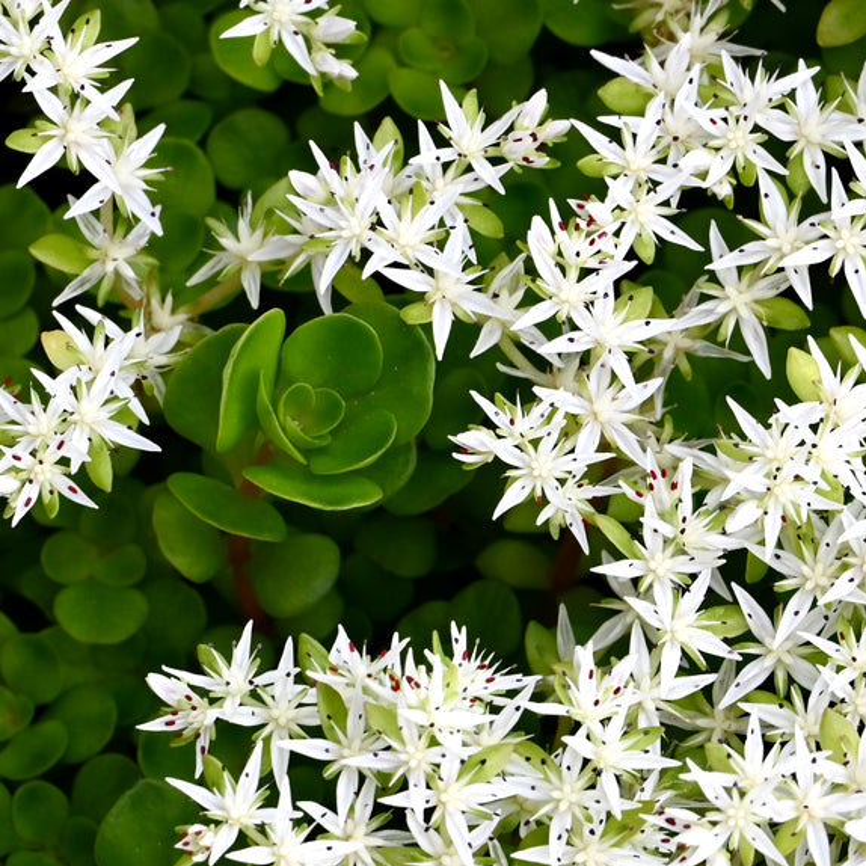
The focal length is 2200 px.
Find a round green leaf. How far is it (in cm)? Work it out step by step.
Position in the image: (314, 486)
Endpoints: (243, 474), (382, 497)
Span in the image = √((382 − 243)² + (497 − 474)²) = 141 px
Actual span ≈ 1.5 cm
Depth = focal length × actual span ÷ span in the image = 2200 × 1.5 ÷ 141 = 23.4 cm
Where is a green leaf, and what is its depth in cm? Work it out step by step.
Position in the image: (248, 377)
Endpoints: (222, 450), (273, 308)
Span in the image = √((273 − 222)² + (450 − 308)²) = 151 px
Actual span ≈ 1.6 cm
Depth = focal length × actual span ÷ span in the image = 2200 × 1.6 ÷ 151 = 23.3 cm
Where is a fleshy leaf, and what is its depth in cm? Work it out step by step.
Position in the image: (228, 507)
Endpoints: (168, 480), (285, 534)
Span in the image = √((285 − 168)² + (534 − 480)²) = 129 px
Actual span ≈ 1.4 cm
Depth = focal length × actual span ÷ span in the image = 2200 × 1.4 ÷ 129 = 23.9 cm
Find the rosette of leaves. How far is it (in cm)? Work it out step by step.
Position in the image: (300, 415)
Endpoints: (168, 482), (433, 361)
Span in the image = √((433 − 168)² + (482 − 361)²) = 291 px
Actual span ≈ 3.1 cm
Depth = focal length × actual span ÷ span in the image = 2200 × 3.1 ÷ 291 = 23.4 cm
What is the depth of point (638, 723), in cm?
22.7
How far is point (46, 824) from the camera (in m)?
0.248
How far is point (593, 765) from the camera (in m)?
0.224
